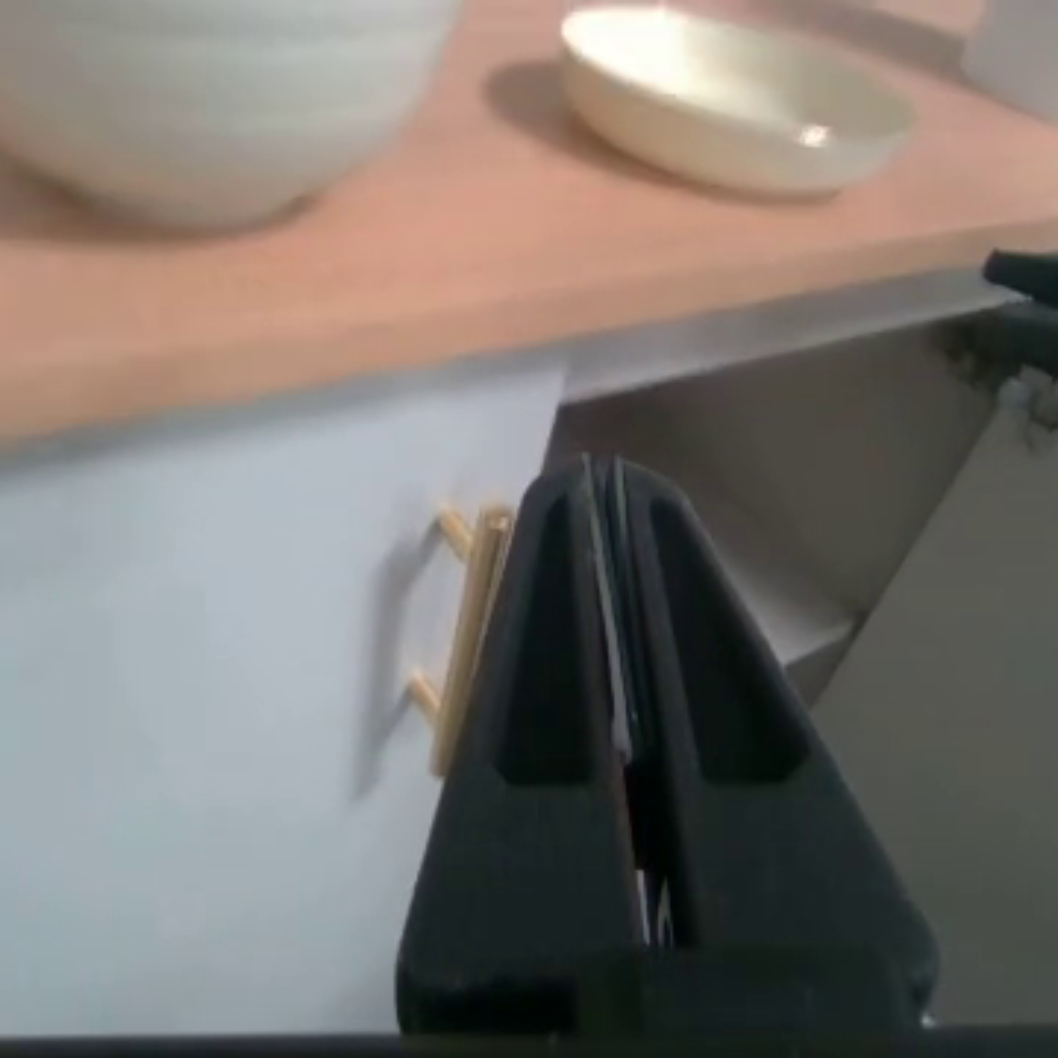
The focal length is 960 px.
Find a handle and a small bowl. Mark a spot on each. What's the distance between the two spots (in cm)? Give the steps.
Handle: at (480, 542), depth ≈ 33.4 cm
Small bowl: at (706, 74), depth ≈ 40.8 cm
Gap across the image ≈ 22.1 cm
Depth gap = 40.8 - 33.4 = 7.4 cm
Straight-line distance = √(gap across the image² + depth gap²) = √(22.1² + 7.4²) = 23.3 cm
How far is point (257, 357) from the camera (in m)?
0.24
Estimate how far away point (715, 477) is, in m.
0.80
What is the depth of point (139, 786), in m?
0.34
